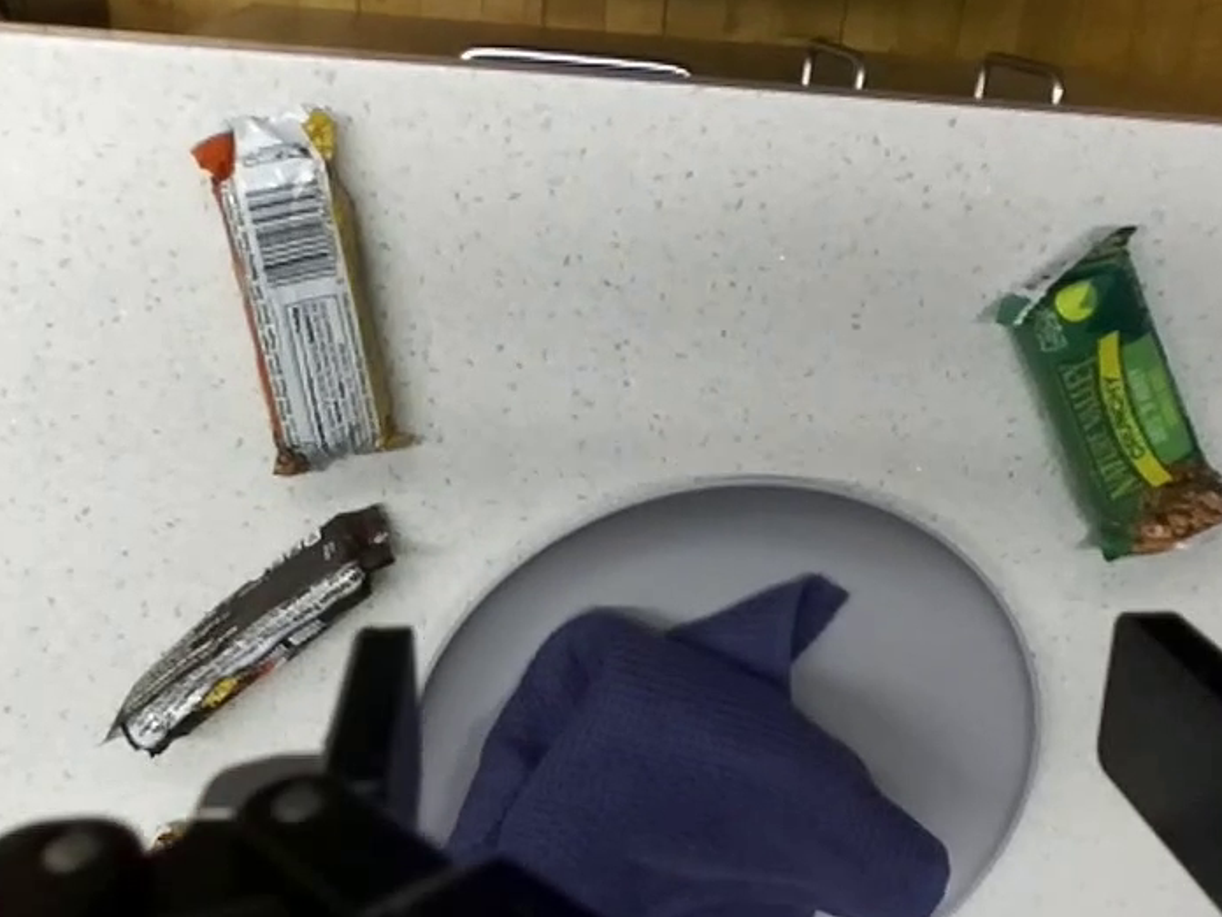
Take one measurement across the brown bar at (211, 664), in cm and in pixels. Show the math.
Physical span ≈ 13.7 cm
Endpoints: (112, 739), (391, 529)
Span in pixels = √((391 − 112)² + (739 − 529)²) = 349 px
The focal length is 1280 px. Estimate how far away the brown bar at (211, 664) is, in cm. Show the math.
Depth = focal length × physical span / span in pixels = 1280 × 13.7 / 349 = 50.2 cm
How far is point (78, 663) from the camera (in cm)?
50.6
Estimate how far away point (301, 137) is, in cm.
41.6
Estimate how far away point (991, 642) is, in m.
0.517
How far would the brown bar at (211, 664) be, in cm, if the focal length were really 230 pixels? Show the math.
Depth = focal length × physical span / span in pixels = 230 × 13.7 / 349 = 9.0 cm
